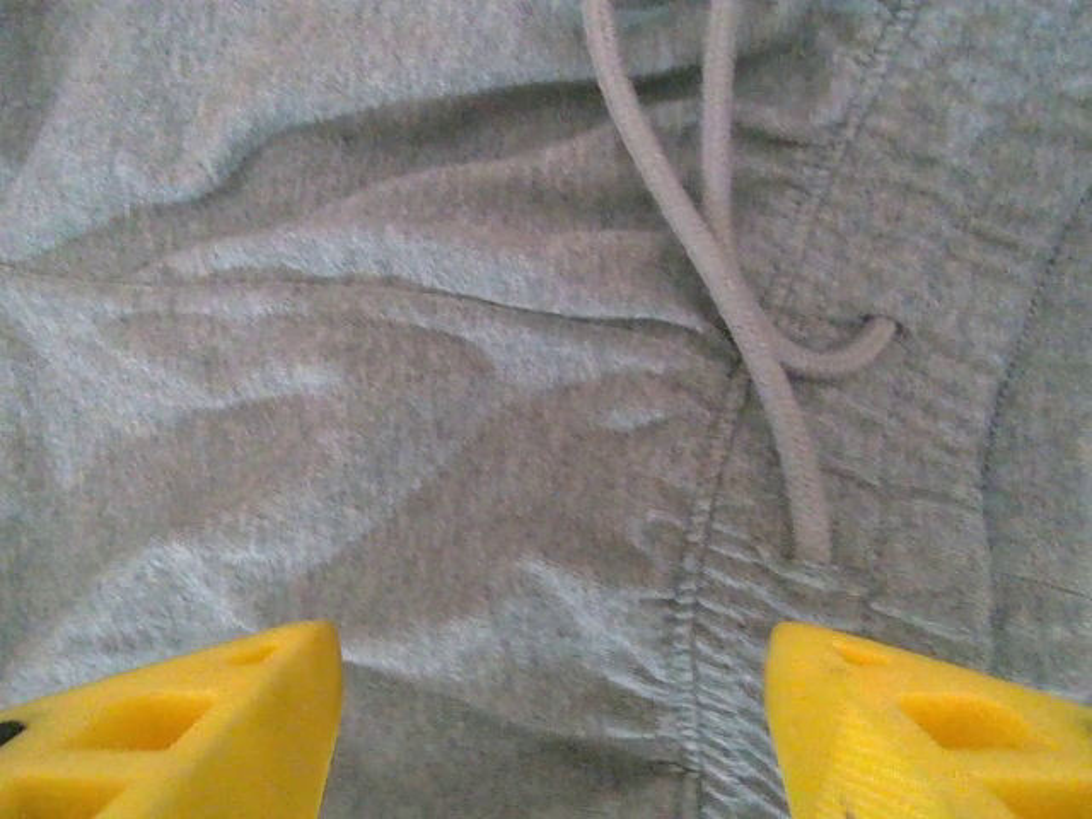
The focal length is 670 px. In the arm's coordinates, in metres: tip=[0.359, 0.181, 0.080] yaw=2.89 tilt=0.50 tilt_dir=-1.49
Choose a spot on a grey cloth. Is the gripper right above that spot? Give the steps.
Grey cloth: pixel (365, 348)
Where the gripper would land: (595, 574)
Offset right in the picture ~ -0.053 m
Offset up in the picture ~ 0.049 m
Picture right, in the arm's axes = (cos(yaw), sin(yaw)) = (cos(2.89), sin(2.89)) = (-0.969, 0.249)
Picture up, in the arm's axes = (-sin(yaw), cos(yaw)) = (-0.249, -0.969)
Move = offset right * picture right + offset up * picture up = -0.053 * (-0.969, 0.249) + 0.049 * (-0.249, -0.969) = (0.039, -0.061) m
New position = tip + move = (0.359, 0.181) + (0.039, -0.061) = (0.398, 0.120) m
Distance to move = sqrt(0.039**2 + (-0.061)**2) = 0.072 m
Lined up (within 0.02 m)? 0.072 >= 0.02, so no
